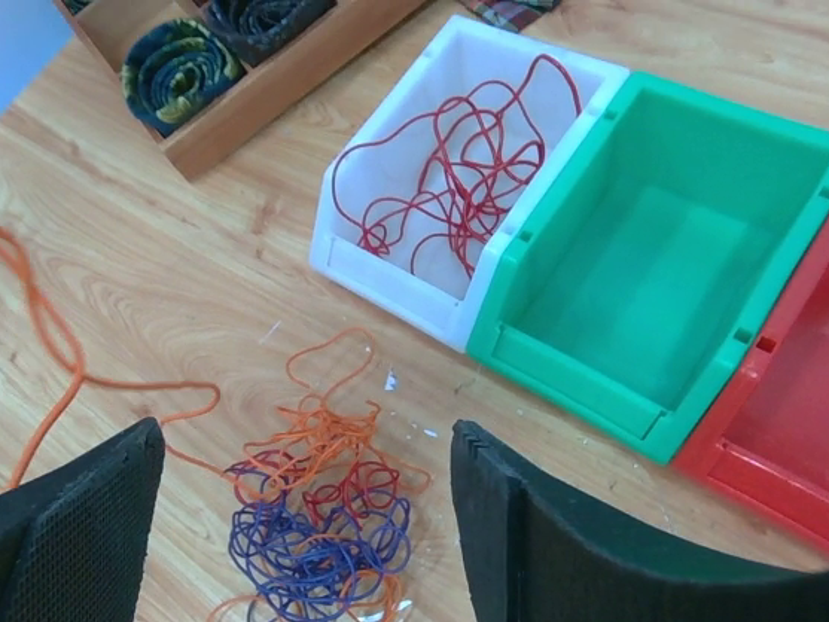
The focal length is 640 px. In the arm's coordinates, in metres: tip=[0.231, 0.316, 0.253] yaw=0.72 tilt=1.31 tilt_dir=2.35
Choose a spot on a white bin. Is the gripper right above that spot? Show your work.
White bin: pixel (477, 52)
Where the gripper would land: (424, 563)
Error right in the image: about 0.061 m
Error up in the image: about 0.299 m
Image right, in the arm's axes = (cos(yaw), sin(yaw)) = (cos(0.72), sin(0.72)) = (0.752, 0.659)
Image up, in the arm's axes = (-sin(yaw), cos(yaw)) = (-0.659, 0.752)
Move = error right * image right + error up * image up = 0.061 * (0.752, 0.659) + 0.299 * (-0.659, 0.752) = (-0.151, 0.265) m
Target = tip + move = (0.231, 0.316) + (-0.151, 0.265) = (0.080, 0.581) m
Distance to move = sqrt((-0.151)^2 + 0.265^2) = 0.305 m
Lined up (within 0.02 m)? 0.305 >= 0.02, so no
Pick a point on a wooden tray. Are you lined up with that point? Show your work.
Wooden tray: pixel (332, 30)
Where the gripper would land: (424, 563)
Error right in the image: about -0.039 m
Error up in the image: about 0.376 m
Image right, in the arm's axes = (cos(yaw), sin(yaw)) = (cos(0.72), sin(0.72)) = (0.752, 0.659)
Image up, in the arm's axes = (-sin(yaw), cos(yaw)) = (-0.659, 0.752)
Move = error right * image right + error up * image up = -0.039 * (0.752, 0.659) + 0.376 * (-0.659, 0.752) = (-0.277, 0.257) m
Target = tip + move = (0.231, 0.316) + (-0.277, 0.257) = (-0.046, 0.573) m
Distance to move = sqrt((-0.277)^2 + 0.257^2) = 0.378 m
Lined up (within 0.02 m)? 0.378 >= 0.02, so no
